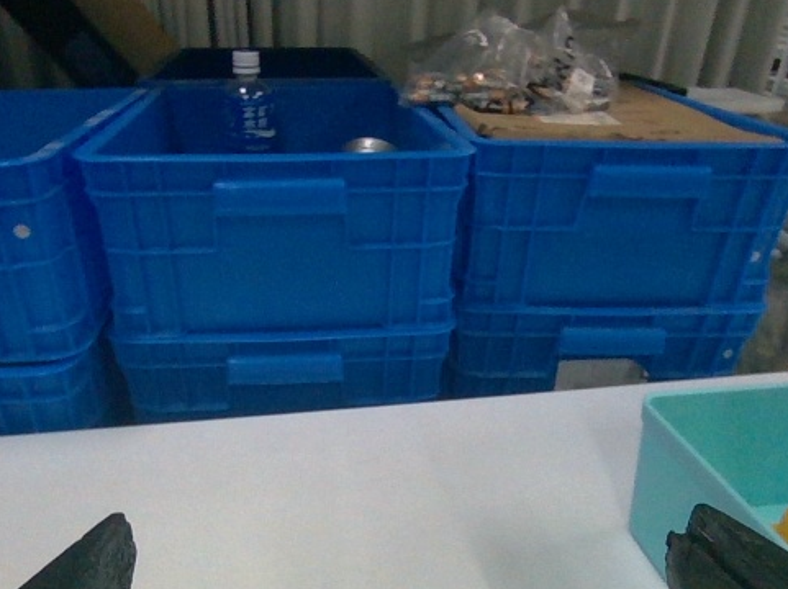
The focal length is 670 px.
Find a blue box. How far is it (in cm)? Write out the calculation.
Position in the image: (307, 238)
Edges: (99, 212), (459, 198)
Size in pixels = √((459 − 99)² + (212 − 198)²) = 360 px
Actual size ≈ 29.1 cm
Distance from the camera = focal length × actual size ÷ size in pixels = 670 × 29.1 ÷ 360 = 54.2 cm
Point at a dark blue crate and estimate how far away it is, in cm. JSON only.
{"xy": [575, 224], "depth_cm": 60.5}
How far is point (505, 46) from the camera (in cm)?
74.8
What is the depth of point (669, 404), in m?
0.411
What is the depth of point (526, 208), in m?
0.599
